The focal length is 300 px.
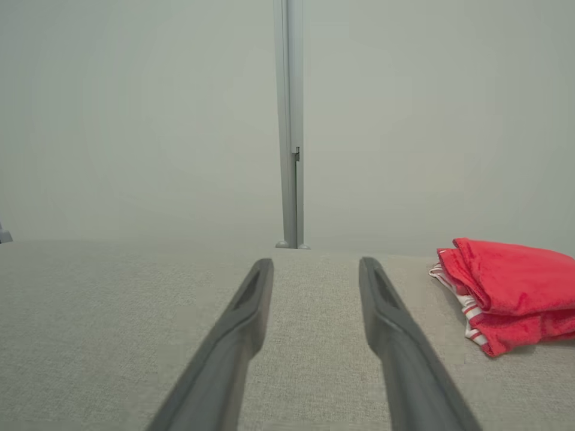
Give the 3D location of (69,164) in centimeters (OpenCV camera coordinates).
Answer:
(-62.6, -14.3, 89.9)

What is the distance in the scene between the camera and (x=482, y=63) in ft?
1.927

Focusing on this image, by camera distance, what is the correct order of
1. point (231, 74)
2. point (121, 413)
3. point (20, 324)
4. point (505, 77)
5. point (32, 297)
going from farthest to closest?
1. point (231, 74)
2. point (505, 77)
3. point (32, 297)
4. point (20, 324)
5. point (121, 413)

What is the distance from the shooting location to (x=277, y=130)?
0.747 m

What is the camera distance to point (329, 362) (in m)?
0.244

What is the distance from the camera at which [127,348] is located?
0.272 metres

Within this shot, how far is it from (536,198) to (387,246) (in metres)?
0.353

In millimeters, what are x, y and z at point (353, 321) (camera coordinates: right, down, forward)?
(68, 110, 295)

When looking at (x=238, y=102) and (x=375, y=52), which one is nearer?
(x=375, y=52)

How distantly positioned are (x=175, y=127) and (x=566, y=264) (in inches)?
32.53

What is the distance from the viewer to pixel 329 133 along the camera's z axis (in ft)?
2.326

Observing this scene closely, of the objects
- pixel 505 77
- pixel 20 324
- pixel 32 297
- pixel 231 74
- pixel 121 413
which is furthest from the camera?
pixel 231 74

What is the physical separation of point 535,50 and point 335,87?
15.69 inches

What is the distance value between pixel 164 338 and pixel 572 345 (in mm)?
399

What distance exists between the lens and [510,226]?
665 mm

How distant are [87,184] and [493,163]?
107.6cm

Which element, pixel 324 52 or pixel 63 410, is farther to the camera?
pixel 324 52

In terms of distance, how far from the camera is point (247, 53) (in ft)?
2.318

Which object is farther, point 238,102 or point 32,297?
point 238,102

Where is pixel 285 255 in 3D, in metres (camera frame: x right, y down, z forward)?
(-0.004, 0.064, 0.470)

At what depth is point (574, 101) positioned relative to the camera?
0.559 m

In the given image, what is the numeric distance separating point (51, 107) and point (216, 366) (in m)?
1.048

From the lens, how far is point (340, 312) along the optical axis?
12.22 inches
